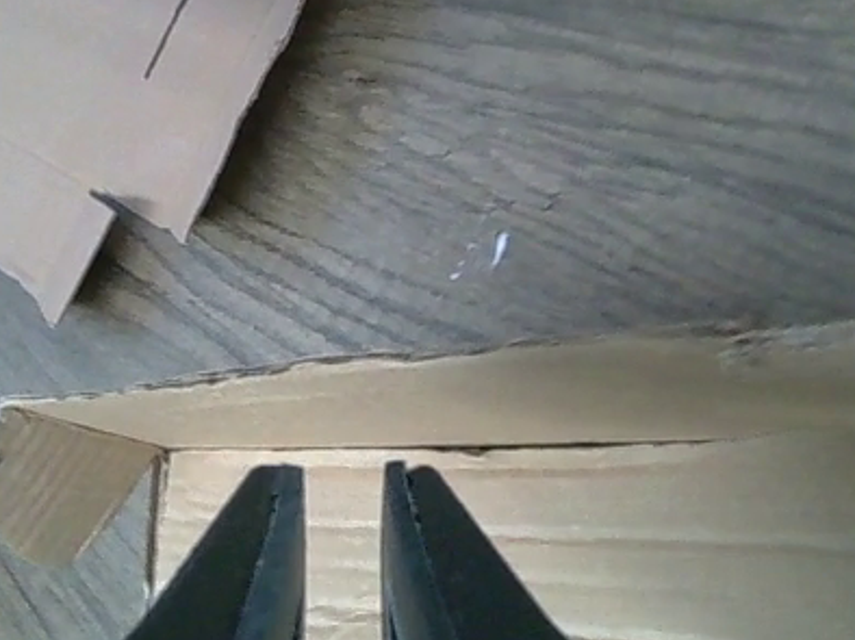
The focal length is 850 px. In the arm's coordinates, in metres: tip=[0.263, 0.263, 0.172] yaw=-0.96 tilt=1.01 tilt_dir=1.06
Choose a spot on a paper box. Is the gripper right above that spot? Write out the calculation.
Paper box: pixel (754, 467)
Where the gripper would land: (706, 561)
Error right in the image ≈ 0.031 m
Error up in the image ≈ 0.011 m
Image right, in the arm's axes = (cos(yaw), sin(yaw)) = (cos(-0.96), sin(-0.96)) = (0.574, -0.819)
Image up, in the arm's axes = (-sin(yaw), cos(yaw)) = (0.819, 0.574)
Move = error right × image right + error up × image up = 0.031 × (0.574, -0.819) + 0.011 × (0.819, 0.574) = (0.027, -0.019) m
Target = tip + move = (0.263, 0.263) + (0.027, -0.019) = (0.290, 0.244) m
Length of the move = √(0.027² + (-0.019)²) = 0.033 m
Lined up (within 0.02 m)? 0.033 ≥ 0.02, so no
